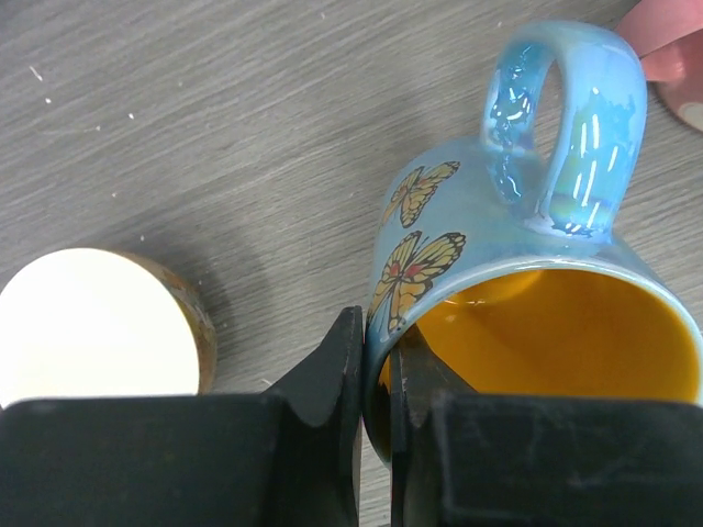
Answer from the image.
Prompt: Not the pixel distance, the real one: how far is the point at (511,301) from the point at (415,169)?
a: 3.8 centimetres
b: 6.7 centimetres
Response: b

Prompt: Can you tell me whether the point at (620,107) or the point at (511,301) is closer to the camera?
a: the point at (620,107)
b: the point at (511,301)
Response: a

Prompt: depth from camera for the point at (96,210)
a: 30.2 centimetres
b: 15.6 centimetres
c: 58.5 centimetres
Response: a

Prompt: Give the 3D distance separating the point at (148,171) and the point at (265,286).
a: 6.3 centimetres
b: 9.9 centimetres
Response: b

Prompt: Find the depth of the point at (344,346).
a: 2.6 centimetres
b: 10.9 centimetres
c: 5.3 centimetres
d: 1.3 centimetres
Response: b

Prompt: Depth estimate for the point at (415,169), please.
a: 16.3 centimetres
b: 30.3 centimetres
c: 4.7 centimetres
d: 8.8 centimetres
Response: a

Prompt: I need the actual distance from the point at (344,346) to the point at (96,210), not the on-screen one.
a: 16.9 centimetres
b: 57.1 centimetres
c: 38.0 centimetres
d: 25.4 centimetres
Response: d

Prompt: What depth would a depth sensor at the camera report for the point at (265,286)?
a: 28.6 centimetres
b: 16.3 centimetres
Response: a

